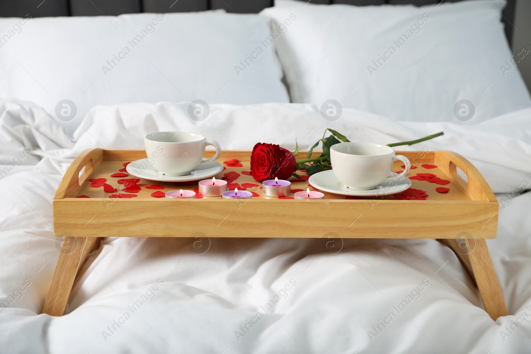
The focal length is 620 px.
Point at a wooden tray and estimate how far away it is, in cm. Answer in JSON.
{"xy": [275, 215], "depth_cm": 74.7}
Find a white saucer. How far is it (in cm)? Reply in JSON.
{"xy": [340, 189], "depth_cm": 80.1}
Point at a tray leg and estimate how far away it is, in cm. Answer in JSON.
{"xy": [480, 273], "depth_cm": 77.7}
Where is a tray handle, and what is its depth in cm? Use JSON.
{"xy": [471, 173], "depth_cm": 82.5}
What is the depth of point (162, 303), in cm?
69.0
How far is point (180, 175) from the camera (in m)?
0.85
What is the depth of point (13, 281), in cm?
74.6
